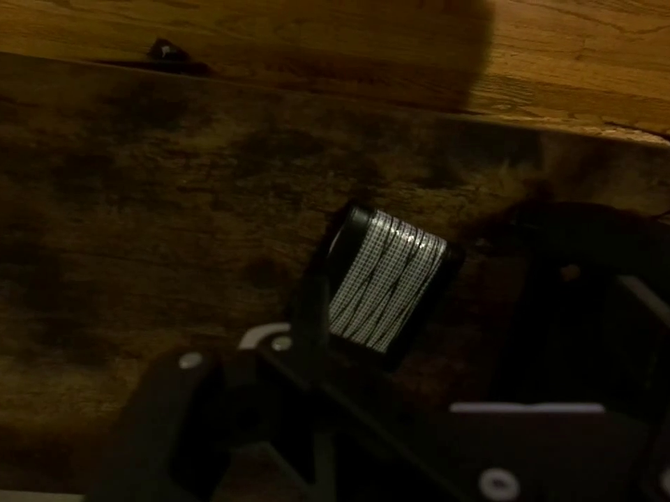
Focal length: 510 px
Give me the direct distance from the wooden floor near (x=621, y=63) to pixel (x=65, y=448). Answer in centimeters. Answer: 115.9
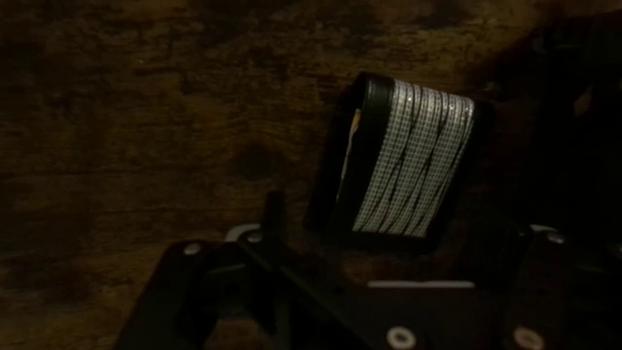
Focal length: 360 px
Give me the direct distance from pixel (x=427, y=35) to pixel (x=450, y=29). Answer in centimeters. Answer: 1.5
